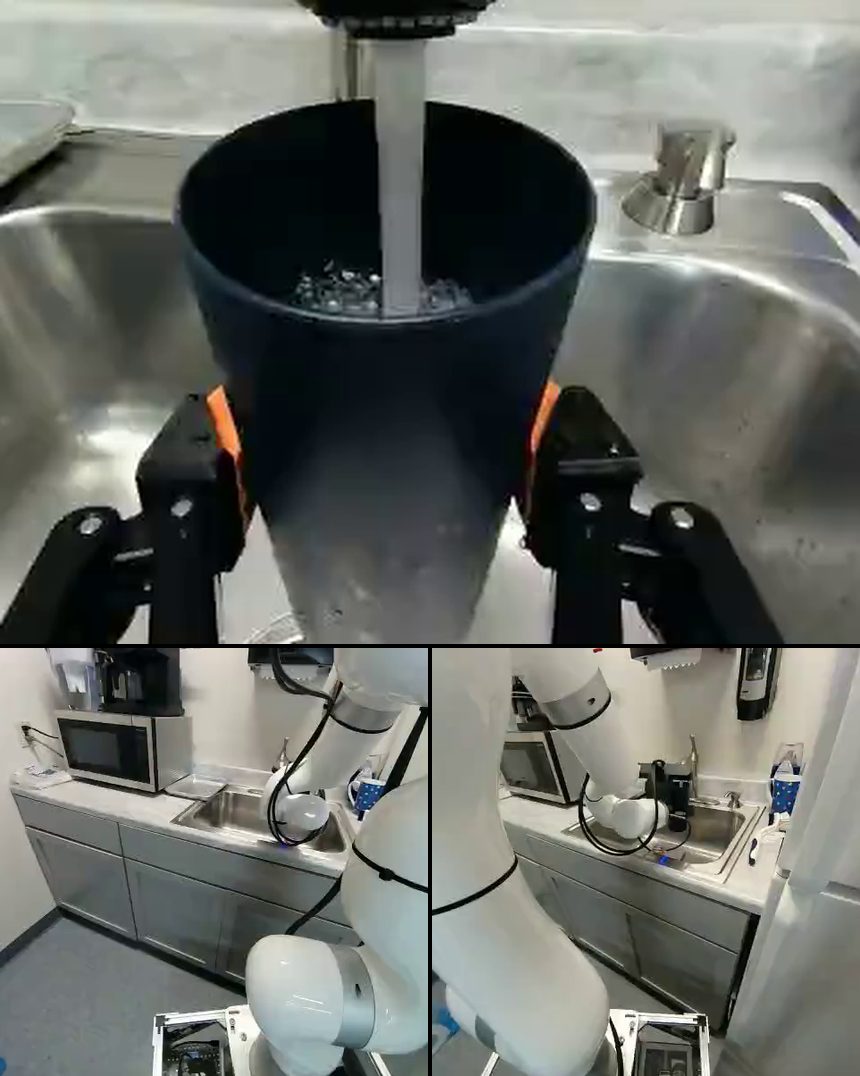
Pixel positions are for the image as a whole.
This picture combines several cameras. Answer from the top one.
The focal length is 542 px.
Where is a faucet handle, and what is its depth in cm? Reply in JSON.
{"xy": [683, 181], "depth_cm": 32.3}
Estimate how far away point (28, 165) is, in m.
0.40
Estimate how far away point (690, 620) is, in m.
0.11
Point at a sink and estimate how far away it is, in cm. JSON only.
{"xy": [70, 365], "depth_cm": 41.7}
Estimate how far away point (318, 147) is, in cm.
14.3
